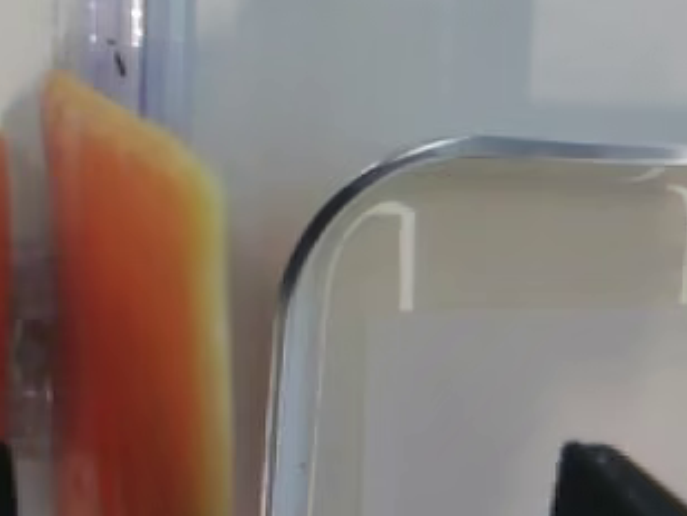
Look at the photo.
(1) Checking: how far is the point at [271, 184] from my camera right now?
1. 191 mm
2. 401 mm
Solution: 1.
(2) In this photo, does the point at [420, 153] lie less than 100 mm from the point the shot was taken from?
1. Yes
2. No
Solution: 2.
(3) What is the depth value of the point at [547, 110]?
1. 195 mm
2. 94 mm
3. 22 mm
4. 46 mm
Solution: 1.
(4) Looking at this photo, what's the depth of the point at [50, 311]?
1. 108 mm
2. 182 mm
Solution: 2.
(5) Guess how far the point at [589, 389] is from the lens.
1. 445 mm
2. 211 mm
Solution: 2.
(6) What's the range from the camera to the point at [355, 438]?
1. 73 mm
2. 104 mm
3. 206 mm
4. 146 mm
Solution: 3.
